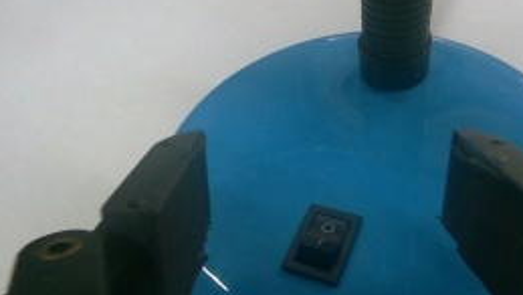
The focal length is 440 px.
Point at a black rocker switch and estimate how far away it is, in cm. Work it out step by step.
Pixel: (322, 245)
Opposite edges: (298, 233), (348, 253)
Size in pixels = √((348 - 298)² + (253 - 233)²) = 54 px
Actual size ≈ 1.4 cm
Depth = focal length × actual size / size in pixels = 440 × 1.4 / 54 = 11.4 cm
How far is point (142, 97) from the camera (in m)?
0.205
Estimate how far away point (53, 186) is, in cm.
17.7
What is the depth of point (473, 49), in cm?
15.8
